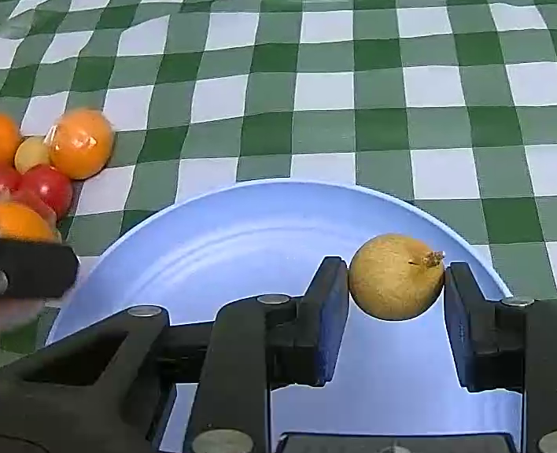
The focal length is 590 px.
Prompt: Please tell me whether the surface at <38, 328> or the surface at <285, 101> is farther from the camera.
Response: The surface at <285, 101>

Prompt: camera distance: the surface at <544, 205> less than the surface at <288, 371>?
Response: No

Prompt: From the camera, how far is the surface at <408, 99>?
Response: 313 millimetres

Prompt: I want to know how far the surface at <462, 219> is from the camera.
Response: 273 millimetres

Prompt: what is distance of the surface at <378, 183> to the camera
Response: 290 millimetres

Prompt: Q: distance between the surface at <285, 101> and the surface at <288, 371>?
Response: 243 millimetres

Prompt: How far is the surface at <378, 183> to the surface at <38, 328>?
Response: 186 millimetres

